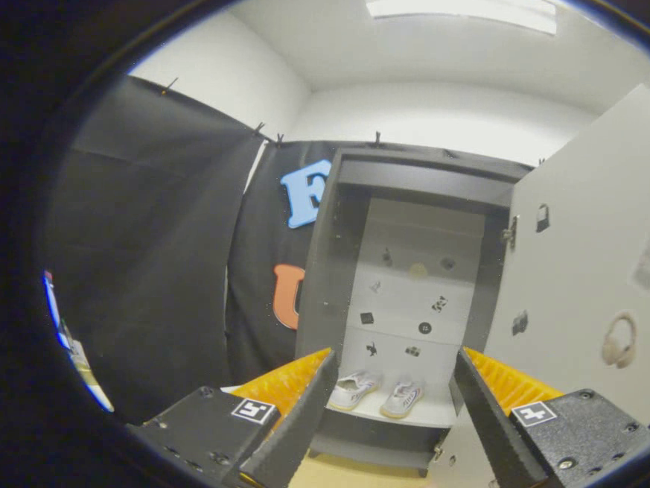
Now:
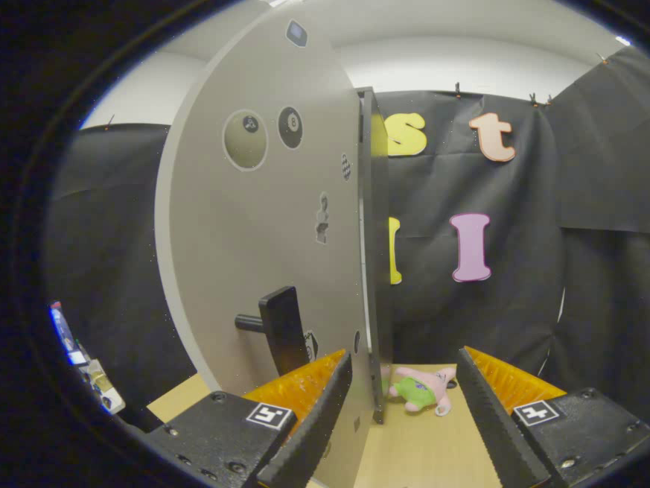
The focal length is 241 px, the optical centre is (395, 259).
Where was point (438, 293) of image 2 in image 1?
hidden
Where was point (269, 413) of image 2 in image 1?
on the gripper
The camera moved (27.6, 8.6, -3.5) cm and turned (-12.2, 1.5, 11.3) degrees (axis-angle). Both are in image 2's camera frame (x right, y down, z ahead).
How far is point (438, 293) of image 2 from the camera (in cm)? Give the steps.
Match in image 1: hidden, so can't triangulate
Estimated depth ≈ 102.0 cm
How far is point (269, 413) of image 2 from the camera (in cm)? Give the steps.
Match in image 1: it moves with the camera, so can't triangulate
Estimated depth ≈ 6.3 cm
